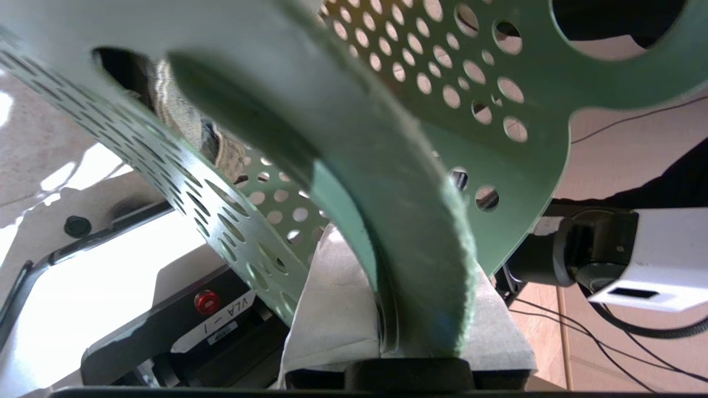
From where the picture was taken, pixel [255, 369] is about 43 cm away.
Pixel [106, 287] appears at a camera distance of 38 cm.
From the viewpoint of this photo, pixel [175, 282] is 42 cm away.
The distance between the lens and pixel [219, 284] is 46 cm.
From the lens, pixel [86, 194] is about 58 cm away.
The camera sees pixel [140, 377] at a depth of 42 cm.
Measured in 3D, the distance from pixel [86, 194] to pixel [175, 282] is 29 cm.
